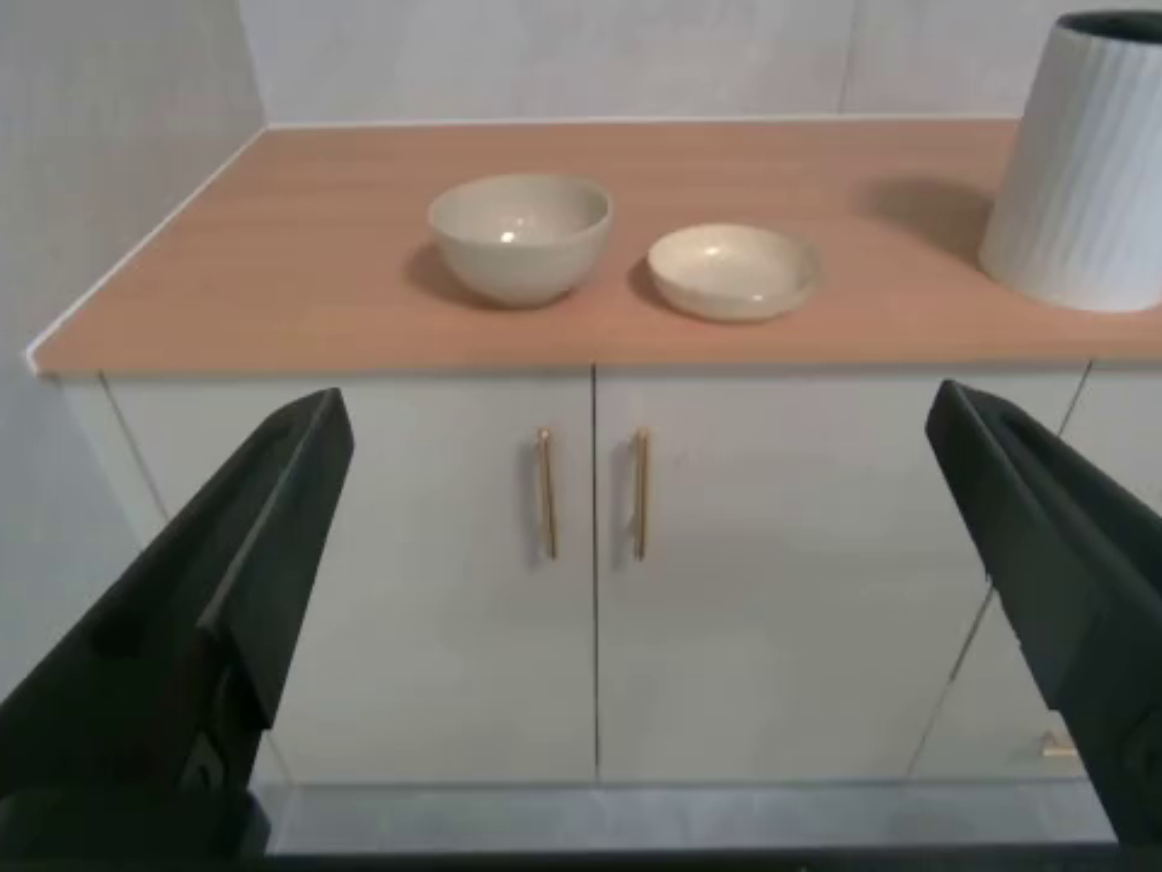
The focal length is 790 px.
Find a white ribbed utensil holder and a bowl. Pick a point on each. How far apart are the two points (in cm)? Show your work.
White ribbed utensil holder: pixel (1151, 81), depth ≈ 51.9 cm
Bowl: pixel (521, 255), depth ≈ 56.1 cm
Gap across the image ≈ 43.5 cm
Depth gap = 56.1 - 51.9 = 4.2 cm
Straight-line distance = √(gap across the image² + depth gap²) = √(43.5² + 4.2²) = 43.7 cm
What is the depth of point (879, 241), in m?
0.73
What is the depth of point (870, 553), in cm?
74.4
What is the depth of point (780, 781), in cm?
100.6
